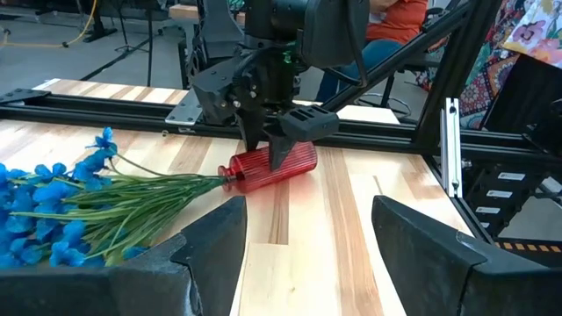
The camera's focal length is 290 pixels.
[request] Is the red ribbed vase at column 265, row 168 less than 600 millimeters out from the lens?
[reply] yes
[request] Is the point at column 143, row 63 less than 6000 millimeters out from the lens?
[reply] yes
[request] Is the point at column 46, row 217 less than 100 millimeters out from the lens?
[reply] no
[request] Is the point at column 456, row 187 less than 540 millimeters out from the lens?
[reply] yes
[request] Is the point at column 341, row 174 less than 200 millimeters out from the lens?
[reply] no
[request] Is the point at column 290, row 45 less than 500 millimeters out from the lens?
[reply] yes
